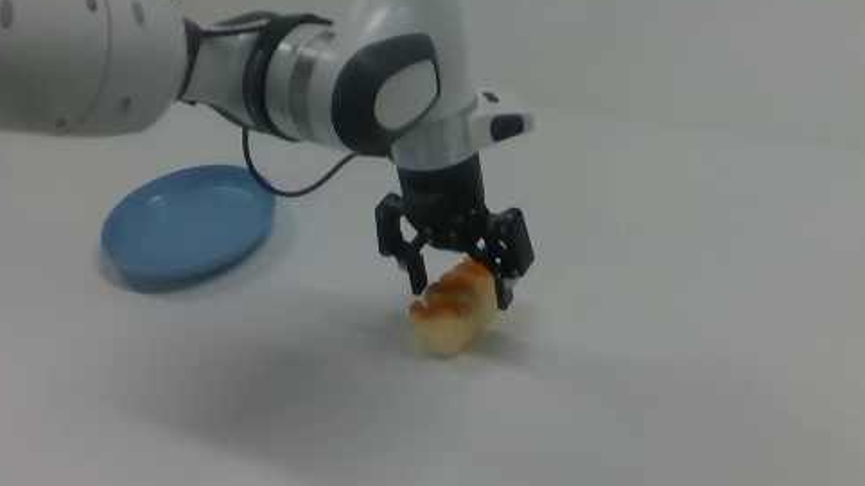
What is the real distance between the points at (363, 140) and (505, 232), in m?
0.194
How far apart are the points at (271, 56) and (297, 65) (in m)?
0.029
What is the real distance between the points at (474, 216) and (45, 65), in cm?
46.1
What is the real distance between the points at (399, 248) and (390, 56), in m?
0.277
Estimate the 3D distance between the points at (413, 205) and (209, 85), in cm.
21.7
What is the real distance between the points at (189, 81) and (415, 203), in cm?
23.6
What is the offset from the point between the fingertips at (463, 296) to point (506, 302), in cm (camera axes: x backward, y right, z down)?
3.2, 3.9, 0.1
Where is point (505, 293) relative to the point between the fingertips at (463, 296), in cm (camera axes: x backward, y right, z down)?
3.7, 3.7, -0.8
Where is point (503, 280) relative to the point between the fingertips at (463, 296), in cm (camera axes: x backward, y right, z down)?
5.1, 3.5, -2.2
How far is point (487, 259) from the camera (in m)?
0.982
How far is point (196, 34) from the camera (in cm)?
82.0
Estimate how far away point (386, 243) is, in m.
1.033
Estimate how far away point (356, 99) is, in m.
0.804
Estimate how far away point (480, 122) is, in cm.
92.4
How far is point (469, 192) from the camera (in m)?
0.953
